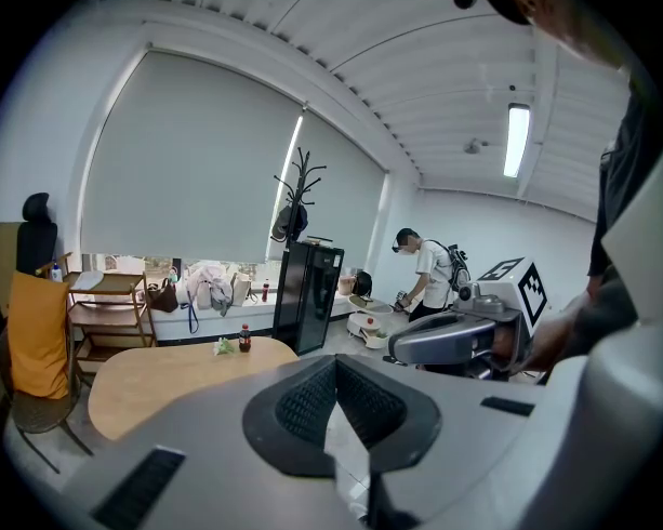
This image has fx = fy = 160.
Where along the depth axis is the spot at pixel [347, 291], counting from the camera (feet)? Reply in plain English.
Answer:
The depth of the spot at pixel [347, 291] is 7.8 ft.
What distance separates the spot at pixel [225, 369] from the camera (feet)? Reply in plain English.
Answer:
The spot at pixel [225, 369] is at a depth of 2.0 ft.
Where along the depth axis is the spot at pixel [394, 185], counting from the camera (feet)? Reply in plain English.
Answer:
The range from the camera to the spot at pixel [394, 185] is 8.3 ft.
Between the spot at pixel [247, 308] and the spot at pixel [446, 190], which is nearer the lens? Reply in plain English.
Answer:
Comparing the spot at pixel [446, 190] with the spot at pixel [247, 308], the nearer to the camera is the spot at pixel [247, 308].
which is deeper the spot at pixel [361, 204] or the spot at pixel [252, 203]
Reply in plain English.
Answer:
Of the spot at pixel [361, 204] and the spot at pixel [252, 203], the one with the larger depth is the spot at pixel [361, 204].
Length of the straight line joining the spot at pixel [252, 203] and the spot at pixel [247, 308] (feet)? Reply in plain English.
Answer:
The real-world distance between the spot at pixel [252, 203] and the spot at pixel [247, 308] is approximately 3.2 ft.
